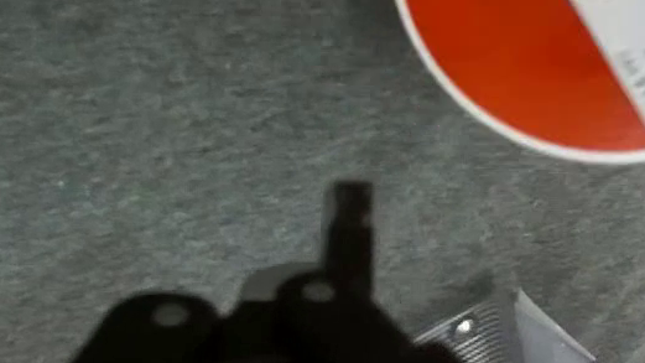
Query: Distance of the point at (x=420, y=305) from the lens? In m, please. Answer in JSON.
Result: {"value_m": 0.305}
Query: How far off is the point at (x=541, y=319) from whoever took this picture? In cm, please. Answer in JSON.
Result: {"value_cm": 30.7}
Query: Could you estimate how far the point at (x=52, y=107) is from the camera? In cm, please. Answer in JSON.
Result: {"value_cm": 21.6}
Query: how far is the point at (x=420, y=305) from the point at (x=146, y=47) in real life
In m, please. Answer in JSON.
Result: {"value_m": 0.136}
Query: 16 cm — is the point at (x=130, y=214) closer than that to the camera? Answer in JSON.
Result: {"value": false}
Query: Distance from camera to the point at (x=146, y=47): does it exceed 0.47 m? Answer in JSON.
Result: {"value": false}
